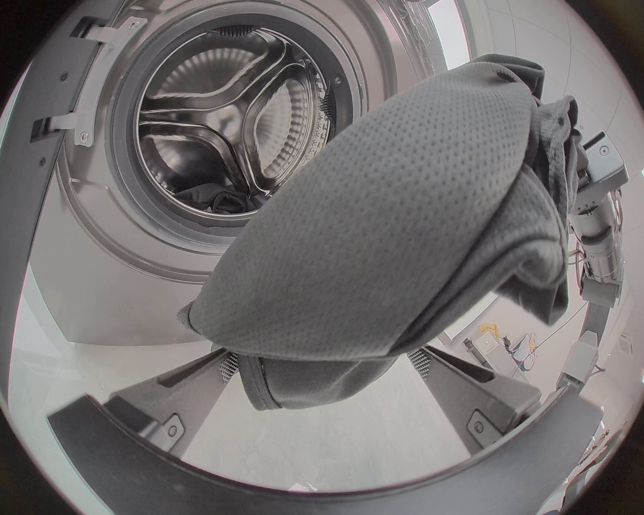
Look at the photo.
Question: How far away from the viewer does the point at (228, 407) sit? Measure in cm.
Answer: 28.0 cm

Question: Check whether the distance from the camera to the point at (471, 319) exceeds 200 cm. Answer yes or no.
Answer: no

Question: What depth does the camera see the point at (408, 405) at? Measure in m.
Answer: 0.553 m

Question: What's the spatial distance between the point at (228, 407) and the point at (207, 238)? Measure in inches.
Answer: 14.4 in

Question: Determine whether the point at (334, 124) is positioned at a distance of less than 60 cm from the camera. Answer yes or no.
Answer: yes

